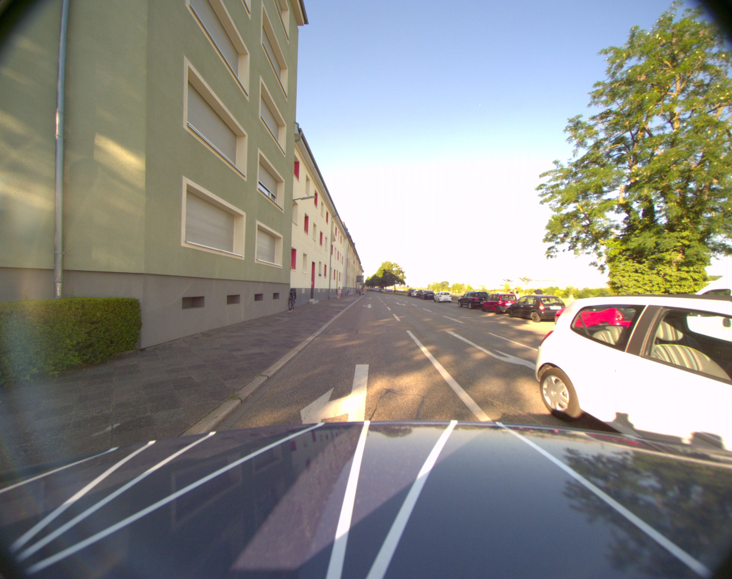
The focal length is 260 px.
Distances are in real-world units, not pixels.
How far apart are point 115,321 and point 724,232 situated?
22615 millimetres

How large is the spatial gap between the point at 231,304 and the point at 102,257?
4.51 meters

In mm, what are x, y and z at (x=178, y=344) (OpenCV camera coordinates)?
(-4757, 1296, 6455)

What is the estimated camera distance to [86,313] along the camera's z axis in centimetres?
416

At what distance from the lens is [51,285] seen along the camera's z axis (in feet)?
14.8

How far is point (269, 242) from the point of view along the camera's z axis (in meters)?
12.6

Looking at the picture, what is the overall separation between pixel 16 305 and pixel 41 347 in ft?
5.87

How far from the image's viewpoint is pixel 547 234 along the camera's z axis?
59.0 ft

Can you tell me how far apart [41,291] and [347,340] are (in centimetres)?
651

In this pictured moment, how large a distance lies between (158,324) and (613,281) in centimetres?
2127

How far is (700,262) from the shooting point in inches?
521

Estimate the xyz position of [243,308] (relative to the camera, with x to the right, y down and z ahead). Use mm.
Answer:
(-4664, 606, 9671)

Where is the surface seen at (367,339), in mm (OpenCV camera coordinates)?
(2, 1525, 8420)

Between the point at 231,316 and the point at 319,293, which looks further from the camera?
the point at 319,293

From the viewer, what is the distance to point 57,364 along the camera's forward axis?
3760mm

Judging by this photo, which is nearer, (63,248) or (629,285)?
(63,248)

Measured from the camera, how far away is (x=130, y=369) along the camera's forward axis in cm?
475

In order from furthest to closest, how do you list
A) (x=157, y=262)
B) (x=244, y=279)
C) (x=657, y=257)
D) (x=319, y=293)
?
(x=319, y=293)
(x=657, y=257)
(x=244, y=279)
(x=157, y=262)

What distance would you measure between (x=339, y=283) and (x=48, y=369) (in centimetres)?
3643

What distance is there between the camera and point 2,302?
14.2ft

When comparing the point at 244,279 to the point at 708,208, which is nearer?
the point at 244,279

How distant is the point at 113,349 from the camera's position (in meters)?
4.60

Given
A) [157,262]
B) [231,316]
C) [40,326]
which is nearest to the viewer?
[40,326]
